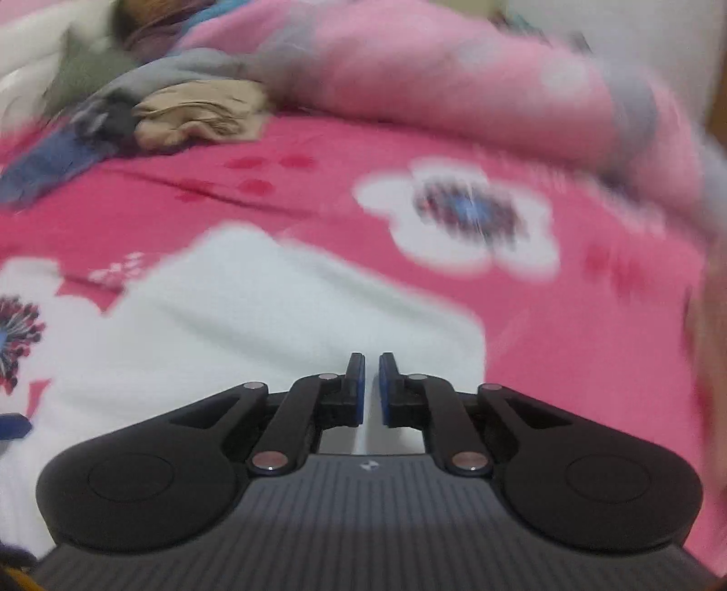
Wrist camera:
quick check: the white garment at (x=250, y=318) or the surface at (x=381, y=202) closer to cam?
the white garment at (x=250, y=318)

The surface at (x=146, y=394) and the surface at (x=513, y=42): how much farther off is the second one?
~12.0 inches

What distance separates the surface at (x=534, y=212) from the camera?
~15.1 inches

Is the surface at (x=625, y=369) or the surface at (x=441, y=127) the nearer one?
the surface at (x=625, y=369)

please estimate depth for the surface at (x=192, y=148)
~17.5 inches

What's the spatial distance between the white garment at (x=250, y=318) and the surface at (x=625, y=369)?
~11.4 inches

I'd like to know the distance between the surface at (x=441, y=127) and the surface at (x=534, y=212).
~8.8 inches

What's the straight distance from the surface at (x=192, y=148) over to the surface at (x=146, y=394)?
~17.6 inches

